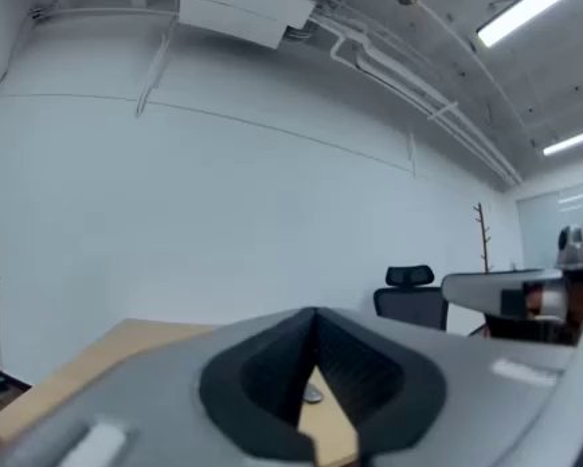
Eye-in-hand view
how far is it point (309, 79) to point (136, 157)
Answer in centimeters.

165 cm.

Please report the distance between the lens and point (309, 79). Answer in centimeters.

163 cm.

How much is the distance from point (339, 269) to point (214, 145), in centimeters?

125 cm.

Can you tell me which is farther away, point (339, 269) or point (214, 145)?

Point (339, 269).

Distance of point (136, 157) from the lens, in centimeters?

105 cm.

